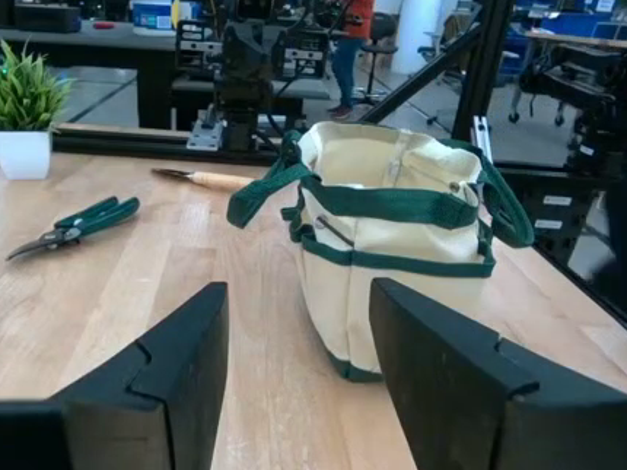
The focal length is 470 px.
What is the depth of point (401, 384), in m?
0.087
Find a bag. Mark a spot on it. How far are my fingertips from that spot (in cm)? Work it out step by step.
Where the fingertips would meet: pixel (295, 295), depth ≈ 11.0 cm
Bag: pixel (385, 222), depth ≈ 28.3 cm
Ahead = object depth - fingertip depth = 28.3 - 11.0 = 17.3 cm
Right of the fingertips ≈ 7.1 cm
Down from the fingertips ≈ -1.3 cm
Total distance = √(ahead² + right² + down²) = √(17.3² + 7.1² + (-1.3)²) = 18.7 cm
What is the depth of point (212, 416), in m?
0.084
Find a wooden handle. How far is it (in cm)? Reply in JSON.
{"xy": [223, 181], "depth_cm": 66.5}
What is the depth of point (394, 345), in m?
0.090
